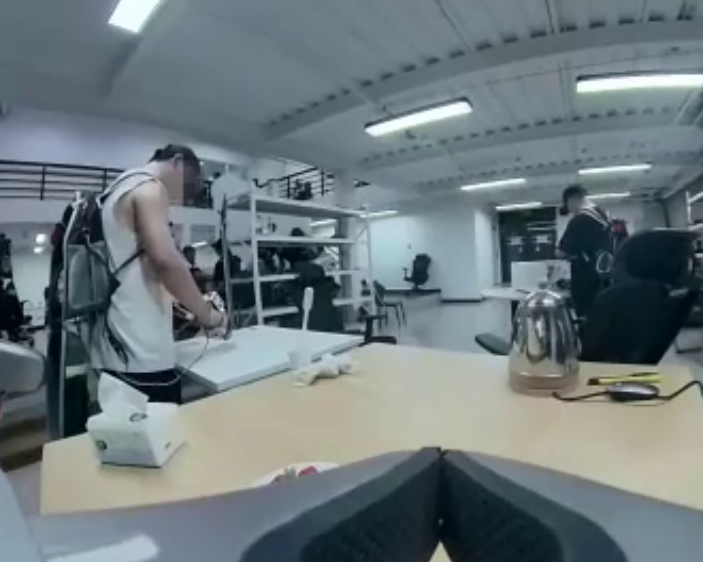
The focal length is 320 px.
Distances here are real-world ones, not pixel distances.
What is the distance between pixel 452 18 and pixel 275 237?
8.546 ft

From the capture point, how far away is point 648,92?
2174 millimetres

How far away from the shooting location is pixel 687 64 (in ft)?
5.08

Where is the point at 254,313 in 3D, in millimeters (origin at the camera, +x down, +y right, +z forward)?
(339, -1026, 3476)

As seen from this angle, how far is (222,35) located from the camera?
218.6 cm

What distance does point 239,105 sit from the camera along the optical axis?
3347 millimetres

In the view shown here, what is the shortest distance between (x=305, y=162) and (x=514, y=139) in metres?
2.86

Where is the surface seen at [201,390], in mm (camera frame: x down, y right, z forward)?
(318, -461, 949)

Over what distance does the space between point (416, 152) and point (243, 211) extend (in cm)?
254.7

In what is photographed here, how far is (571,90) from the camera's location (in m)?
2.54

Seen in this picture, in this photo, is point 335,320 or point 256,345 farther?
point 335,320

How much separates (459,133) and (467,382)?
13.798ft

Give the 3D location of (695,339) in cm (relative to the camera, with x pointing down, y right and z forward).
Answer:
(65.3, 374.4, 221.5)

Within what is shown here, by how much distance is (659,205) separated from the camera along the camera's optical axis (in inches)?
124.10

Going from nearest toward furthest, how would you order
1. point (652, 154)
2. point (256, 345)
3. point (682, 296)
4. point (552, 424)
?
1. point (552, 424)
2. point (682, 296)
3. point (256, 345)
4. point (652, 154)

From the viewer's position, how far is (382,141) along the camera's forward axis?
14.188ft

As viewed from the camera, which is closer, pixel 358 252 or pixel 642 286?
pixel 642 286

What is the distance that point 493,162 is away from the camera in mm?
4354

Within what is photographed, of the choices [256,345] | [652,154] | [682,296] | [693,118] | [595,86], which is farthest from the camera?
[652,154]

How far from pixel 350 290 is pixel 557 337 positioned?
4209 millimetres

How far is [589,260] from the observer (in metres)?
1.77

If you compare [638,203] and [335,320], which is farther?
[638,203]

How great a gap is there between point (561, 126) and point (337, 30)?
9.720 feet
